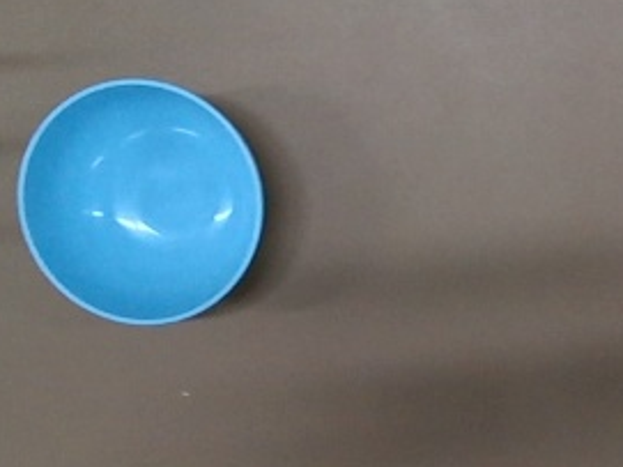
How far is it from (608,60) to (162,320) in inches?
11.51

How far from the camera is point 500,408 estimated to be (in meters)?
0.536

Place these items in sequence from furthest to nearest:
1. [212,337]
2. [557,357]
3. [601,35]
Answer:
[212,337] > [557,357] > [601,35]

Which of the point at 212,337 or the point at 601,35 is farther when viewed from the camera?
the point at 212,337

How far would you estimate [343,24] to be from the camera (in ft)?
1.714

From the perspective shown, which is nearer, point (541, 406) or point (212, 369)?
point (541, 406)

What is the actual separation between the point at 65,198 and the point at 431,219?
0.682 feet

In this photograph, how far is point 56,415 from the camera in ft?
1.953

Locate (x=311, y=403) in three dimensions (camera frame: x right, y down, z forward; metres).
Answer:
(0.001, 0.105, 0.560)

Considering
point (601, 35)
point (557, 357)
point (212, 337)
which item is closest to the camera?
point (601, 35)

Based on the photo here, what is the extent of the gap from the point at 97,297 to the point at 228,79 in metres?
0.145

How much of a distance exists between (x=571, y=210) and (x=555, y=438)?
14.1cm

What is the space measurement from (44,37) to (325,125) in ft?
0.570

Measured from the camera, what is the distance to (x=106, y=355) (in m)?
0.583

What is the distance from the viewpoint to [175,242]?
1.805 ft

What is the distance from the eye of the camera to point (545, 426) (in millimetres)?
532

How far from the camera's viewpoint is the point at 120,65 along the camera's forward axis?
0.553 meters

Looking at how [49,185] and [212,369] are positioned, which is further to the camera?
[212,369]

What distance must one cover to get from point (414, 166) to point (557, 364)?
0.484 ft

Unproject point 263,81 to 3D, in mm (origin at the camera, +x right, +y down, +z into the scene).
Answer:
(-27, -89, 537)

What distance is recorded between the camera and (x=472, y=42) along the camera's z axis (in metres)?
0.508

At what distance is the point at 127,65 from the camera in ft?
1.813

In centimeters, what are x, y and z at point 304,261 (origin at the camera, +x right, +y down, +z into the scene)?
(-0.3, 1.6, 54.8)
